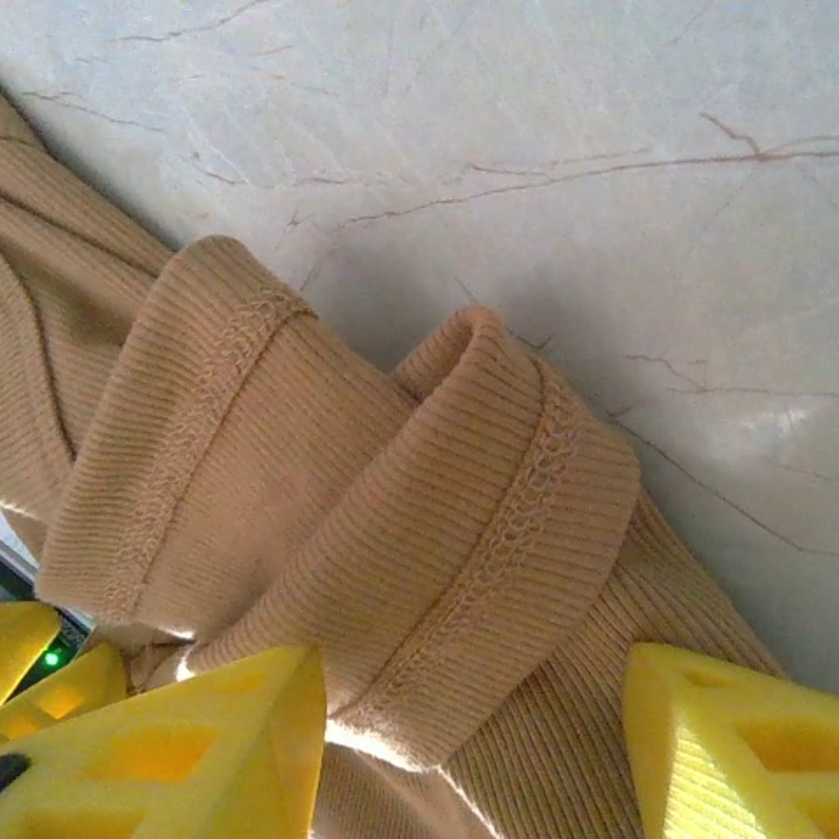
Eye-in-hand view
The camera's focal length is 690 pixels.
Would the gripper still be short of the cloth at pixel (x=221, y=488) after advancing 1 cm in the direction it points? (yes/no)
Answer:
yes
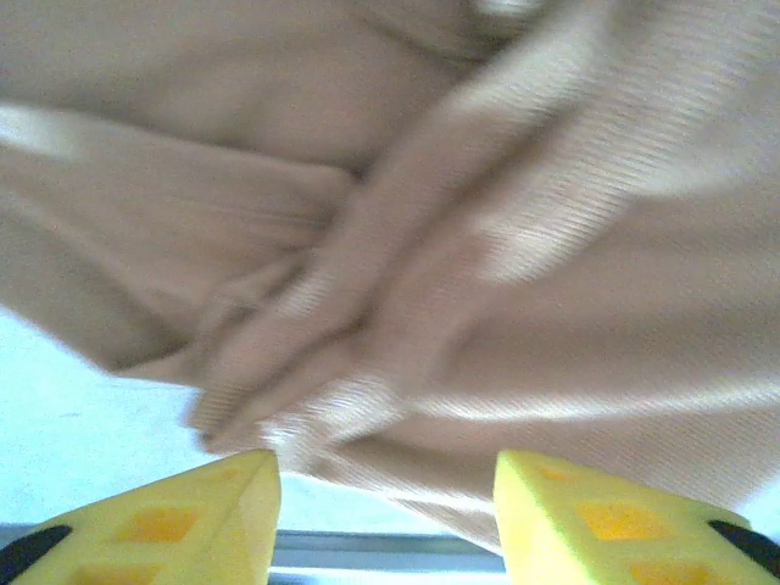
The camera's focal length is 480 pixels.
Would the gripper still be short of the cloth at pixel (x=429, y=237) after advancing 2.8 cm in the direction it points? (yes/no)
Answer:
yes
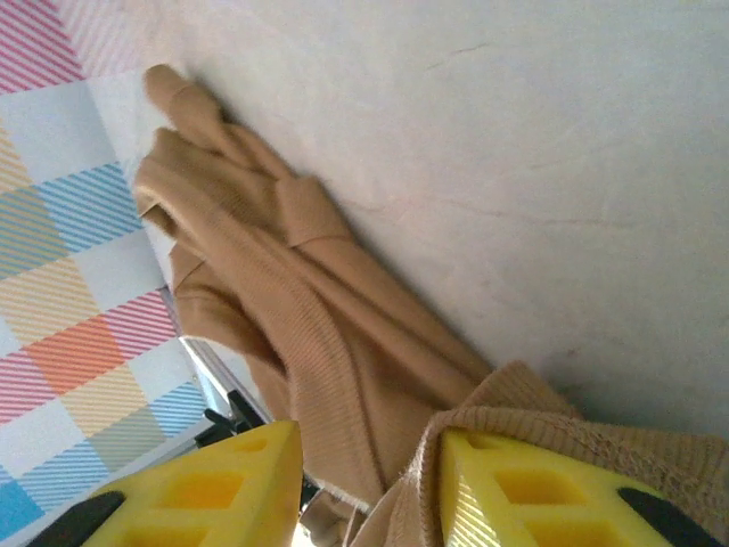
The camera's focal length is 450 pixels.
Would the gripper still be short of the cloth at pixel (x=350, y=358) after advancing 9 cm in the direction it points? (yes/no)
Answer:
no
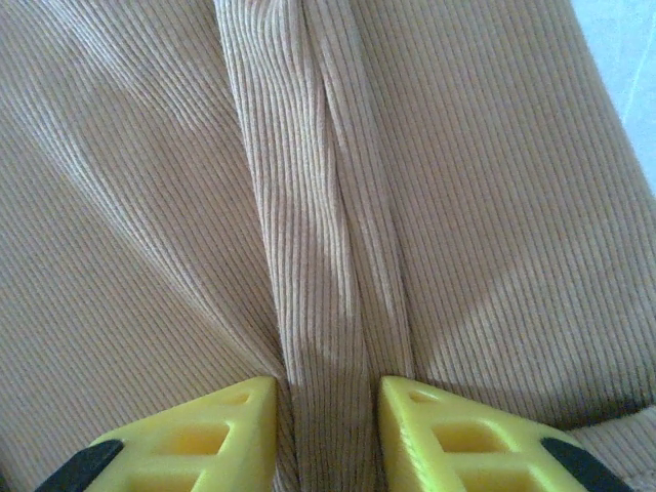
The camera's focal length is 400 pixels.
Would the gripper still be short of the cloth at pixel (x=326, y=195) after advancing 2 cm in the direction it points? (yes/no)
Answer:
no
